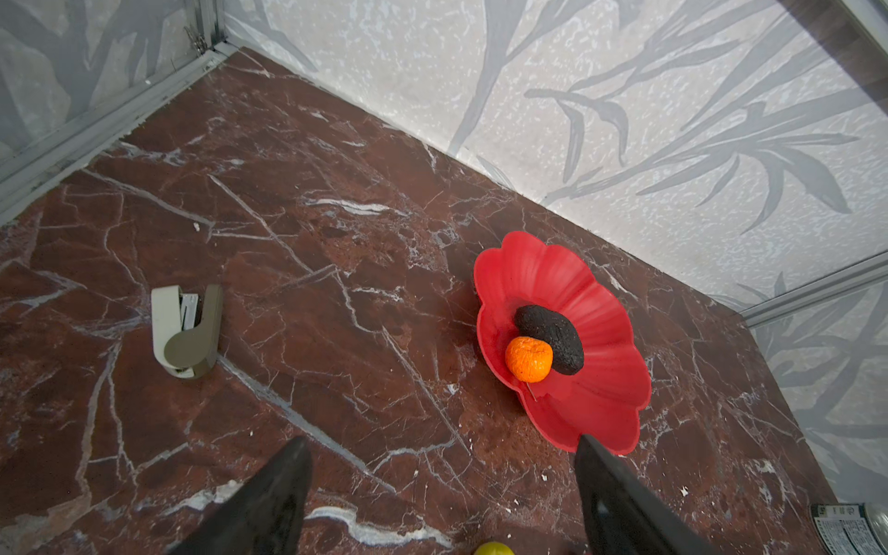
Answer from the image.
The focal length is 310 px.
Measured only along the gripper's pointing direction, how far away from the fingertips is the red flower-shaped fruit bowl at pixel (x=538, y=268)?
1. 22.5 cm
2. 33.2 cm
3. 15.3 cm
2
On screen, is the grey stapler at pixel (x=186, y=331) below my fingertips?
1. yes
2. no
2
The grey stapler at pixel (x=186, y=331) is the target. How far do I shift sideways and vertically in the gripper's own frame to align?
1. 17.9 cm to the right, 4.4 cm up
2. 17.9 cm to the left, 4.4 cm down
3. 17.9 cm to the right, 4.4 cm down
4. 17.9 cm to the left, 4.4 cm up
2
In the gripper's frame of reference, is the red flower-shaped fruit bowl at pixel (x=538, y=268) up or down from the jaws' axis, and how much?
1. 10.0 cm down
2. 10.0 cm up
1
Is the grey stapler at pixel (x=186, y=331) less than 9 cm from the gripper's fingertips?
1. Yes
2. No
2
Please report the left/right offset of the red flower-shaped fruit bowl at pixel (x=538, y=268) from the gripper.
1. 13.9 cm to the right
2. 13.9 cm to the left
1
